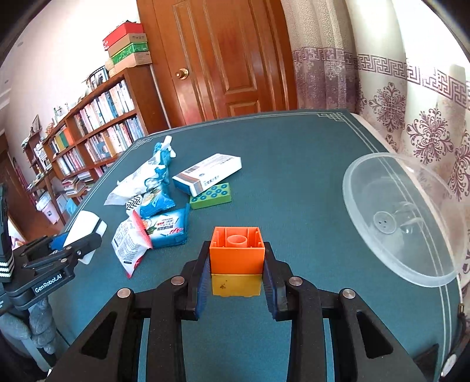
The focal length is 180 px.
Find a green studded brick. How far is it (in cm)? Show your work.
Pixel: (219, 194)
Opposite edges: (189, 200), (230, 191)
Size in the image = √((230 - 189)² + (200 - 191)²) = 42 px
Real size ≈ 6.2 cm
Depth = focal length × real size / size in the image = 180 × 6.2 / 42 = 26.6 cm
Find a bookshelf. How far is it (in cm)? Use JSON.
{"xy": [147, 114], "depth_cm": 87.9}
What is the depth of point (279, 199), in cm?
24.8
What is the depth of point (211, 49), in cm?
73.7
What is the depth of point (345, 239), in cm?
17.8
